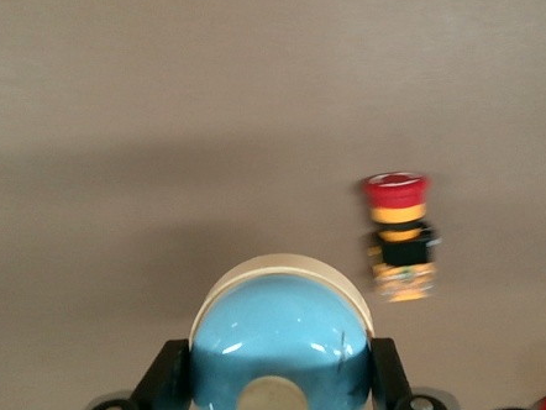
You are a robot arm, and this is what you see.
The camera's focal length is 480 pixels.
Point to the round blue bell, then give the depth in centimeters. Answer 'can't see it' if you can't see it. <281, 351>, 14.0cm
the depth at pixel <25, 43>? The distance from the camera to pixel <25, 43> comes out to 30.3cm.
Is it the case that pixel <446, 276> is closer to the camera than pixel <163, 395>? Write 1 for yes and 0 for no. 0
